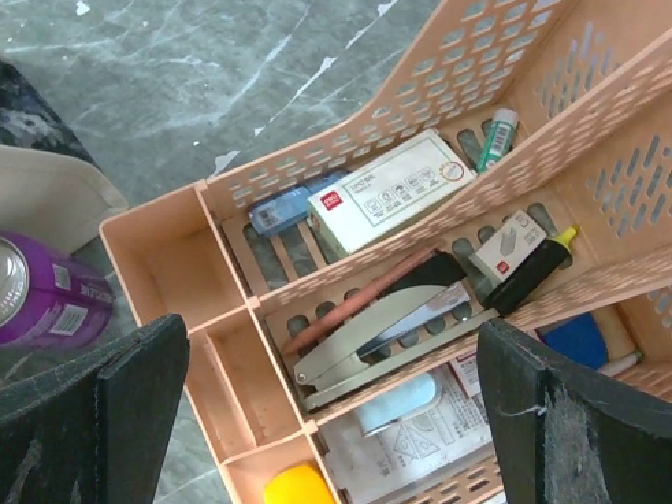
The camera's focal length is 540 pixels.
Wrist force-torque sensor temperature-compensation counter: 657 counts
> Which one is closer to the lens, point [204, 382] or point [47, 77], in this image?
point [204, 382]
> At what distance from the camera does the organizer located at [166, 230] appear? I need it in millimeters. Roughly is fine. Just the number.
380
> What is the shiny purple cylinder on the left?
It is a drink can.
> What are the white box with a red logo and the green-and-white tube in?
A plastic organizer
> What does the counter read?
657 counts
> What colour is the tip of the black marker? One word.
Yellow
